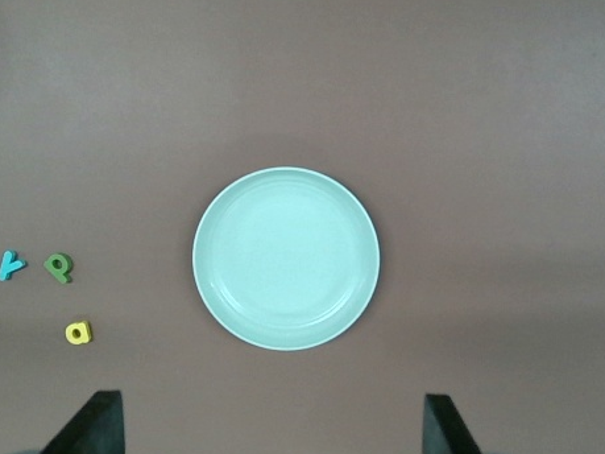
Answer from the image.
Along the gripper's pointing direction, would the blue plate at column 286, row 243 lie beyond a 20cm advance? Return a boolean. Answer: true
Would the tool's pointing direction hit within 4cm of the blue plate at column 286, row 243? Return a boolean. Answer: true
